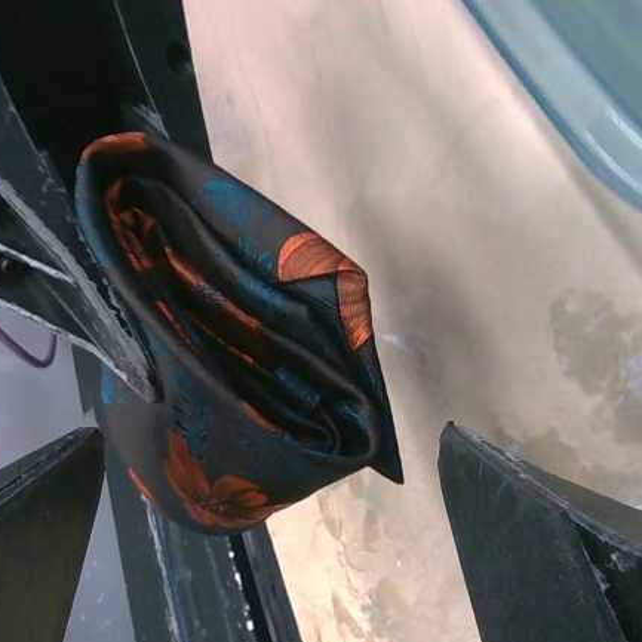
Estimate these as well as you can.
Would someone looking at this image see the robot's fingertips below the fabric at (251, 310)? Yes.
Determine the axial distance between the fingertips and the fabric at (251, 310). 0.015 m ahead.
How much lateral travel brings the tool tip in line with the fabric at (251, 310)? I'd say 0.004 m to the left.
